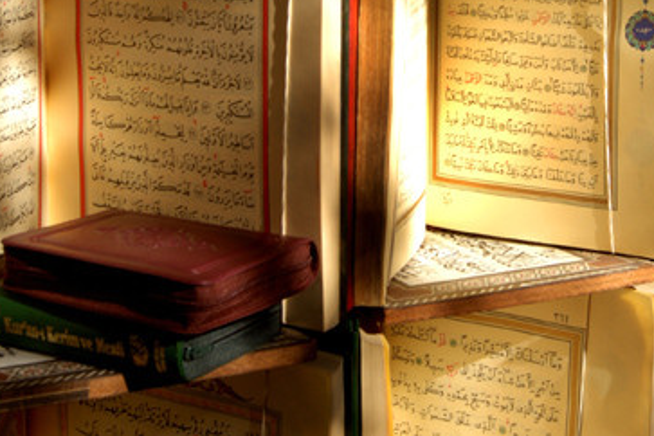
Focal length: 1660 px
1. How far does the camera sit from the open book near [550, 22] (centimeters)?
~84.2 cm.
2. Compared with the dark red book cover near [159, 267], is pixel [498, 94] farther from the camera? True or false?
True.
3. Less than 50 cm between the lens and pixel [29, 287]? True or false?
False.
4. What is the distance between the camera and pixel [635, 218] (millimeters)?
~836 mm.
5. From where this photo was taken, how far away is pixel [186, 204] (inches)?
~31.3 in.
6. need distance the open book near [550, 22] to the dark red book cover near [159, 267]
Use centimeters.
~23.8 cm.
